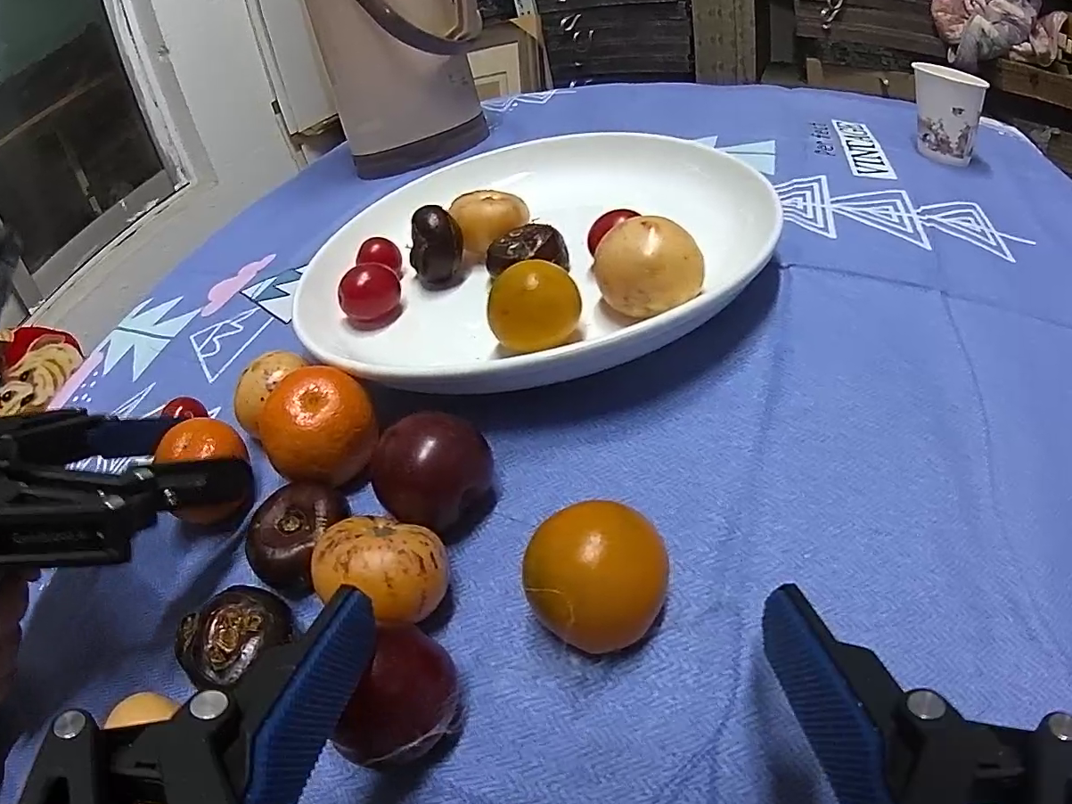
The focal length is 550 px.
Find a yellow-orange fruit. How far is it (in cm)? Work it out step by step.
Pixel: (595, 576)
Edge pixels: (533, 532), (658, 615)
Size in pixels = √((658 − 533)² + (615 − 532)²) = 150 px
Real size ≈ 3.8 cm
Distance from the camera = focal length × real size ÷ size in pixels = 550 × 3.8 ÷ 150 = 13.9 cm
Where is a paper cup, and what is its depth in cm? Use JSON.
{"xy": [947, 112], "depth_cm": 30.7}
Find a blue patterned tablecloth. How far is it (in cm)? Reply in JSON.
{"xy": [887, 440], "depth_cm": 17.2}
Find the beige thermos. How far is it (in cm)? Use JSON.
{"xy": [397, 21], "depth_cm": 37.0}
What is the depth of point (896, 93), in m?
0.932
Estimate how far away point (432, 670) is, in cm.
12.2
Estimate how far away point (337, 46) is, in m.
0.401
